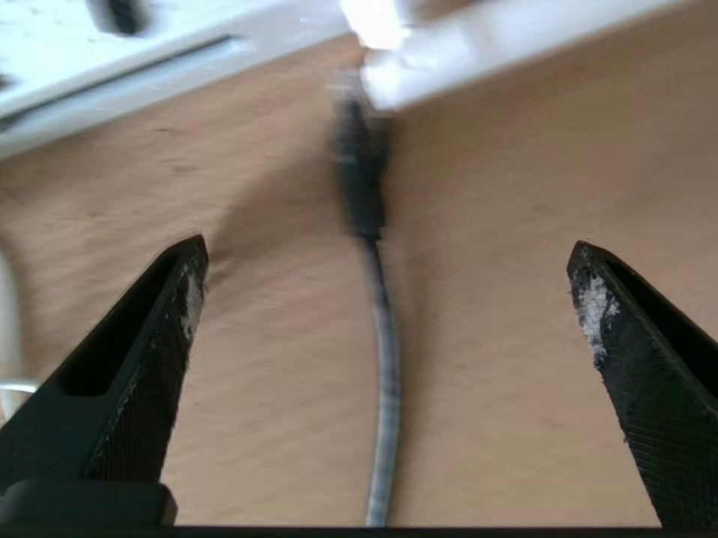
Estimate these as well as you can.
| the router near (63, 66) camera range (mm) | 84 |
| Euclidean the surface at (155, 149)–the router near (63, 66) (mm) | 37 |
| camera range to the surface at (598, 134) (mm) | 134 |
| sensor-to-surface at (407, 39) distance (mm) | 100 |
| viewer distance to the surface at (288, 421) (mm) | 131 |
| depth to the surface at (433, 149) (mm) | 129 |
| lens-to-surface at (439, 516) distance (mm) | 138 |
